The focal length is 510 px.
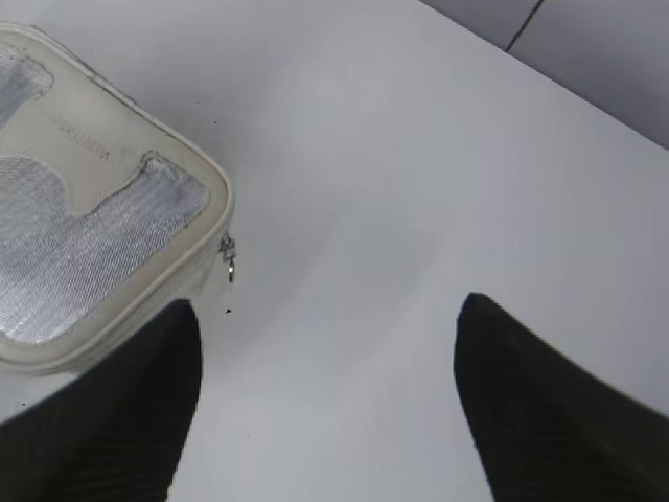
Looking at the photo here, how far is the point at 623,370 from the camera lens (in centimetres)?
41.8

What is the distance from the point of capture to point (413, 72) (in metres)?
0.479

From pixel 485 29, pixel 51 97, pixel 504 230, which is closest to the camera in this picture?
pixel 51 97

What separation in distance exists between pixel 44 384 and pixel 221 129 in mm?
233

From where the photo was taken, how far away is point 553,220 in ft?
1.477

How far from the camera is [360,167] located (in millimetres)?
442

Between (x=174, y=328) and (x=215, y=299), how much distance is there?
29.8cm

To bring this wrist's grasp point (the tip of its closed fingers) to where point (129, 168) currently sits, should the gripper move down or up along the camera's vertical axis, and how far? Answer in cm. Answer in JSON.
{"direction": "up", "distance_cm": 5.8}

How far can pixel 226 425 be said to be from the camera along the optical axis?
1.203ft

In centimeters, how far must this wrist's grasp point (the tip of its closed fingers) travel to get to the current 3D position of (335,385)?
27.8

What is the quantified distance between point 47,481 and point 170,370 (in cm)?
4.1

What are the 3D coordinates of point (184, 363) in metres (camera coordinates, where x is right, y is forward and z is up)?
(-0.032, 0.107, -0.027)

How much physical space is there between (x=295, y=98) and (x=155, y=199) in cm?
22.6

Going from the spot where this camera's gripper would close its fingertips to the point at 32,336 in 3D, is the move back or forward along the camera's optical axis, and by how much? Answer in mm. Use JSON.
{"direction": "forward", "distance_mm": 111}

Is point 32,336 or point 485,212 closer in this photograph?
point 32,336

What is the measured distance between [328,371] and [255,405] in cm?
5.8

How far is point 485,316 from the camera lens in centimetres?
10.5

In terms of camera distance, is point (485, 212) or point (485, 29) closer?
point (485, 212)

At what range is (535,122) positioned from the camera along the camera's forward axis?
47.9 cm

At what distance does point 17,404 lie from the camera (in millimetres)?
353

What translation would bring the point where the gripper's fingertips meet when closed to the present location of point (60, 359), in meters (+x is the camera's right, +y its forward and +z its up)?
(-0.121, 0.108, -0.031)

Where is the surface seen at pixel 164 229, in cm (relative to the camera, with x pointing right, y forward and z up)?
(-8.4, 25.1, 0.1)

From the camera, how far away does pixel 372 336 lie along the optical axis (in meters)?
0.399

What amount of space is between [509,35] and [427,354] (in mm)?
372

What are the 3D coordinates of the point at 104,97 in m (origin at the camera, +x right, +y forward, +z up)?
(-0.125, 0.278, 0.072)

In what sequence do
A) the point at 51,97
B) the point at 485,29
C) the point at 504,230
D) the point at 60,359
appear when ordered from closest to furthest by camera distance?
1. the point at 60,359
2. the point at 51,97
3. the point at 504,230
4. the point at 485,29
